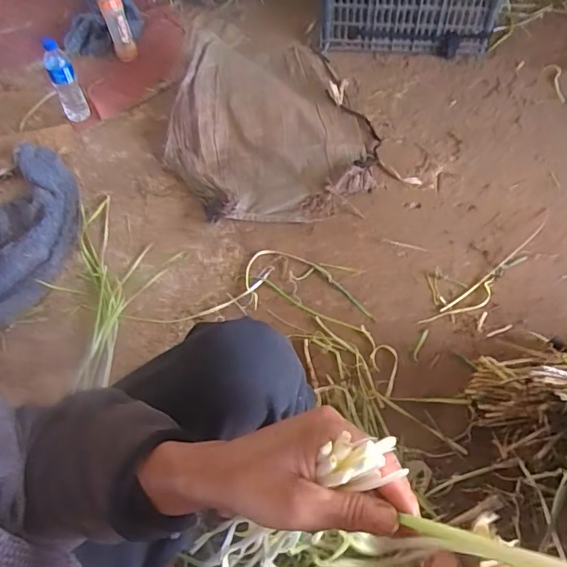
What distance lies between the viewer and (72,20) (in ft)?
4.93

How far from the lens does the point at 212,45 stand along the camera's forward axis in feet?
4.39

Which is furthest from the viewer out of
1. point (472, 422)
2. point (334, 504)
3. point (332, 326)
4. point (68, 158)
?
point (68, 158)

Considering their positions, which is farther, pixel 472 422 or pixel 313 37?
pixel 313 37

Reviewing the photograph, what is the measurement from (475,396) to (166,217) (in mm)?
768

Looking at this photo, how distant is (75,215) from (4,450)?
922 millimetres

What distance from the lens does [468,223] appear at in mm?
1100

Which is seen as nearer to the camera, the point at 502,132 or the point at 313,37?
the point at 502,132

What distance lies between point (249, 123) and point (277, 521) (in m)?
1.12

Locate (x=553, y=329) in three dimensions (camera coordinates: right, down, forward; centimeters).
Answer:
(51.0, 8.7, 92.7)

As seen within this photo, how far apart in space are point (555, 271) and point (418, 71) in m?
0.73

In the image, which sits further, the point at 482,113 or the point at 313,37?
the point at 313,37

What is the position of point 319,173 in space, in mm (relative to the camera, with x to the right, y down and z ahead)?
(86, -266, 1183)

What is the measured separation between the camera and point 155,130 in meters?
1.33

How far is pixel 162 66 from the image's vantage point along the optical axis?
5.228 feet

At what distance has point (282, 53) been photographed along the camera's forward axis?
1413 mm

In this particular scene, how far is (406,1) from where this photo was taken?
1380 mm

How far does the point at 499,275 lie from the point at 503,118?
54.4 cm

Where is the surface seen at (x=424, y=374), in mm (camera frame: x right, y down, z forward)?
(253, 164, 881)

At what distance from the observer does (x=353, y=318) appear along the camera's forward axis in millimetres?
960

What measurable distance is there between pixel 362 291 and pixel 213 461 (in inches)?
28.72

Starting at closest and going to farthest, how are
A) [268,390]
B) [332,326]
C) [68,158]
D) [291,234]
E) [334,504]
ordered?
[334,504] → [268,390] → [332,326] → [291,234] → [68,158]

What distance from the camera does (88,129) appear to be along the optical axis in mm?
1351
